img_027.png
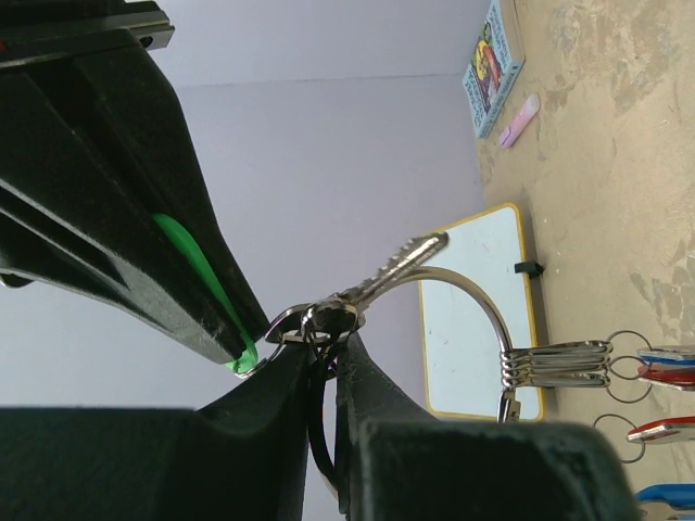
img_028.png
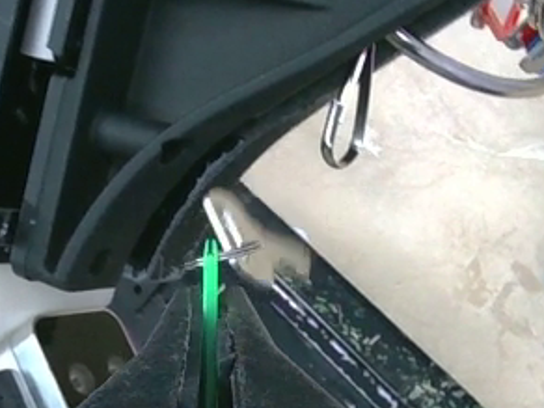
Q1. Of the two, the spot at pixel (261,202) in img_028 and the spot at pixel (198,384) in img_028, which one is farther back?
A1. spot at pixel (261,202) in img_028

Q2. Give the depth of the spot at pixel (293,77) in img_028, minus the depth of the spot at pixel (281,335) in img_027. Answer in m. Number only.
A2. 0.038

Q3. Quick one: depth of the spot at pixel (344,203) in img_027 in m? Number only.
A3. 0.809

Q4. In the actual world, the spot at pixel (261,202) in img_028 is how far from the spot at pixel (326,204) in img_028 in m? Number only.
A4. 0.044

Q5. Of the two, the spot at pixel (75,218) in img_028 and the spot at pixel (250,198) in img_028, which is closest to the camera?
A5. spot at pixel (75,218) in img_028

